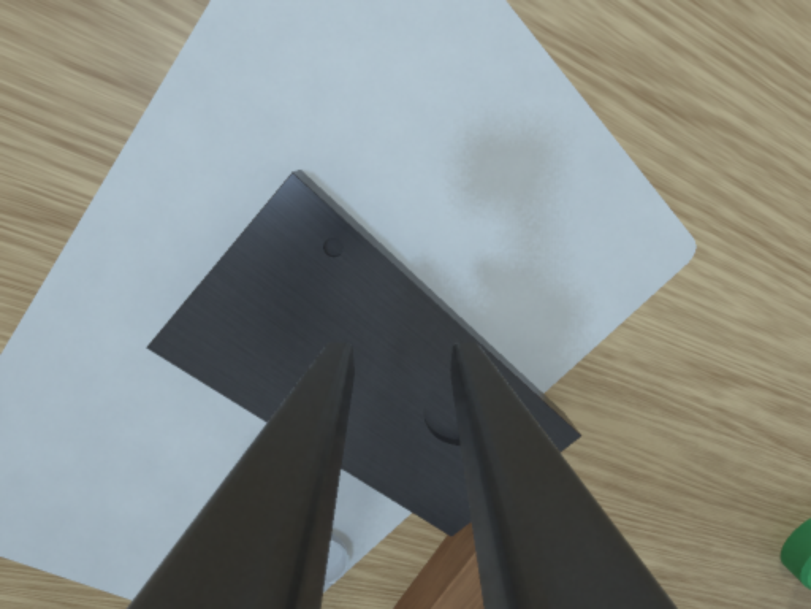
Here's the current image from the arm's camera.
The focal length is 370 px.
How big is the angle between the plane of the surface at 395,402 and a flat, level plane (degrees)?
0
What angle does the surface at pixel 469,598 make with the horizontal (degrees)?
0
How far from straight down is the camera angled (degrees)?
23
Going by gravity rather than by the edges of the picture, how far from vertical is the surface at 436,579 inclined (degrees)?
0
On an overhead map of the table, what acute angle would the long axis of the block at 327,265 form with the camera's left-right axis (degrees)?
44
